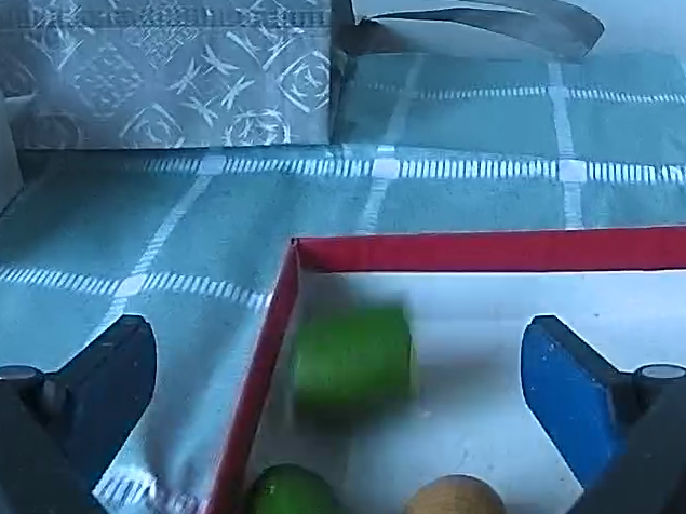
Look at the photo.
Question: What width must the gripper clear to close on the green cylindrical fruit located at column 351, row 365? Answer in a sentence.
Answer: For the green cylindrical fruit located at column 351, row 365, the width is 1.5 inches.

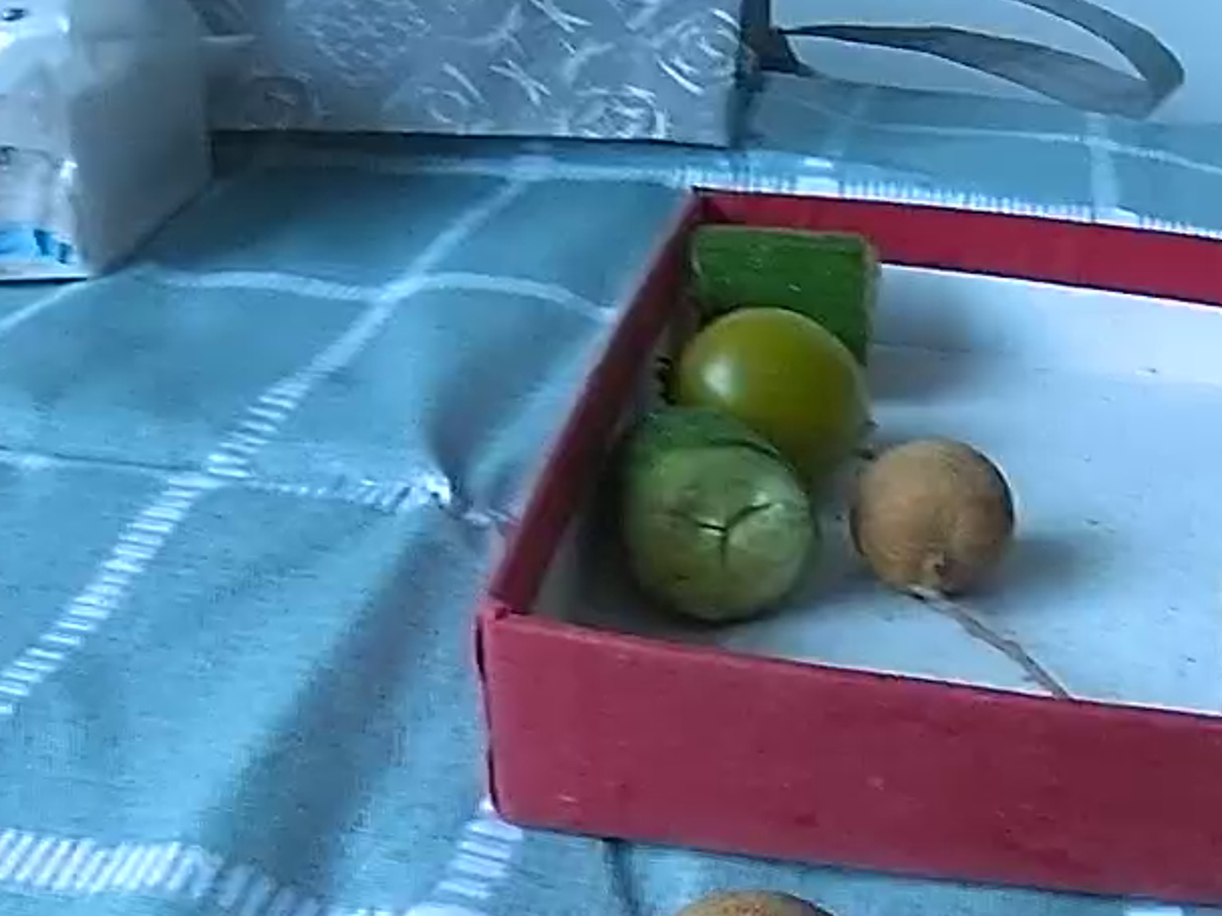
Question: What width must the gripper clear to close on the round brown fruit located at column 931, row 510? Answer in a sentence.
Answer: For the round brown fruit located at column 931, row 510, the width is 1.1 inches.

